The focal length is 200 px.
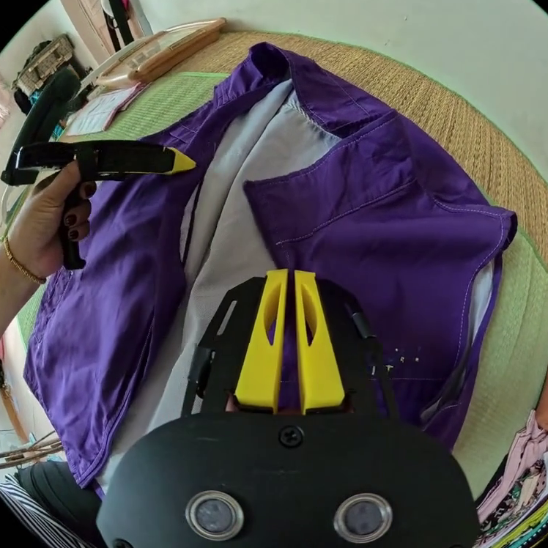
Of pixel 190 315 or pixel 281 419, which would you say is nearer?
pixel 281 419

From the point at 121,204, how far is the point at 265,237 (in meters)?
0.202

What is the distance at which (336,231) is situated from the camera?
0.594 ft

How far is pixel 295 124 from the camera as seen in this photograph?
0.215 meters

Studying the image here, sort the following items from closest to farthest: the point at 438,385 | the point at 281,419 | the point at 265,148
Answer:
the point at 281,419
the point at 438,385
the point at 265,148

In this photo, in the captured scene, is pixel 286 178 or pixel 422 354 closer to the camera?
pixel 422 354

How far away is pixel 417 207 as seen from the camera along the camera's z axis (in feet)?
0.579

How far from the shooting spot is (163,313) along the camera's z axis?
7.25 inches

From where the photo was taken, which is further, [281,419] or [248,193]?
[248,193]

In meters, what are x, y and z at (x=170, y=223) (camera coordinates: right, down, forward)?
(-0.113, -0.055, 0.204)

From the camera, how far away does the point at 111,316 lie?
0.201 meters

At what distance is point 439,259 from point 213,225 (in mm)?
240

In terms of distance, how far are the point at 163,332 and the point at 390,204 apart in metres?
0.261

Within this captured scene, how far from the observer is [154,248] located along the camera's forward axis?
20.3 cm

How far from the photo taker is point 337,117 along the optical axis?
20.8cm

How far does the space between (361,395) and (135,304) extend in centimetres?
23.0

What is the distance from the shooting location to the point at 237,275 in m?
0.185

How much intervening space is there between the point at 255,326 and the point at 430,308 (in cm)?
17.6

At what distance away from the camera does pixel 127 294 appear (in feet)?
0.667

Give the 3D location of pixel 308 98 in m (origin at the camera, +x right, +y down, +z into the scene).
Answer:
(0.040, -0.238, 0.217)

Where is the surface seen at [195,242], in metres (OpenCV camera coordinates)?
(-0.082, -0.033, 0.206)

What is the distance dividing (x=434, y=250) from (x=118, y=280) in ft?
1.162

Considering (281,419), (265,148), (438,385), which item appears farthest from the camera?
(265,148)
